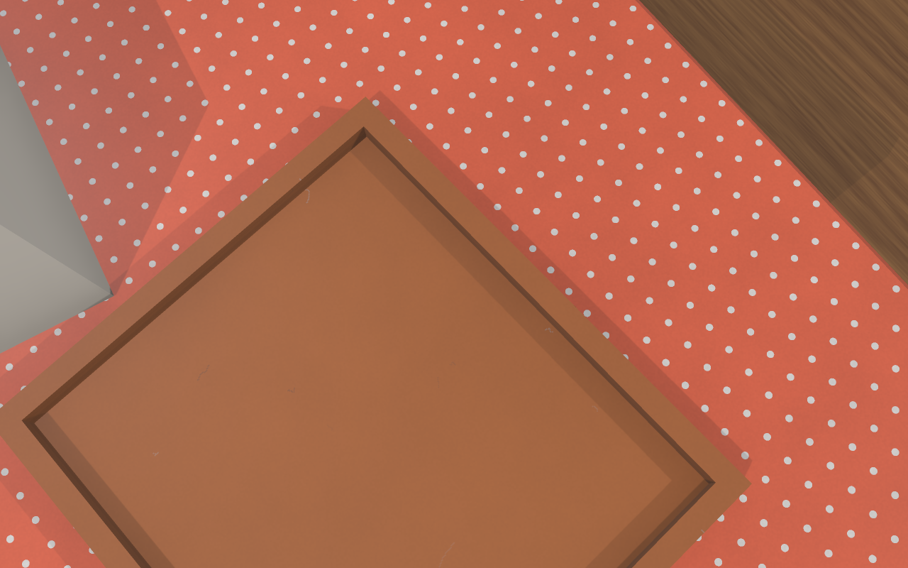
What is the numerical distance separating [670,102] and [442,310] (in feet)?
0.305

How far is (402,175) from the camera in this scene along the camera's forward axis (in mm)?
270

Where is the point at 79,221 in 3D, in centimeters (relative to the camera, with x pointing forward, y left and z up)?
(27.0, 10.9, 1.8)

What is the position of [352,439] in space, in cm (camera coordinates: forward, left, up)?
(25.1, 2.7, -4.2)

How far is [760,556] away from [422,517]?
0.090 metres

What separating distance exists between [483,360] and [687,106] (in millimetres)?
98

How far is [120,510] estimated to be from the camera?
0.813 feet

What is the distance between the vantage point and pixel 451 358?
0.256 meters

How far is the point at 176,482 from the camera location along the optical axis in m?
0.249

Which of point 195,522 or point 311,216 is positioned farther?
point 311,216

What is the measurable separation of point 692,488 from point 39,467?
0.564 ft

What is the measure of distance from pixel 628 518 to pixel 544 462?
2.6 centimetres

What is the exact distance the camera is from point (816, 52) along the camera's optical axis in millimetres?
954

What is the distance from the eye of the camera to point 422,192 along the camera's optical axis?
267 mm

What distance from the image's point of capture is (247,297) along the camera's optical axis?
0.262m

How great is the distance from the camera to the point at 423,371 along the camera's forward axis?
255mm

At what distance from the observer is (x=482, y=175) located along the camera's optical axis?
0.272 m

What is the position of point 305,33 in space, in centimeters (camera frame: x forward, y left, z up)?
(28.5, 4.6, 7.7)

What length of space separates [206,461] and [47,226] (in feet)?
0.241
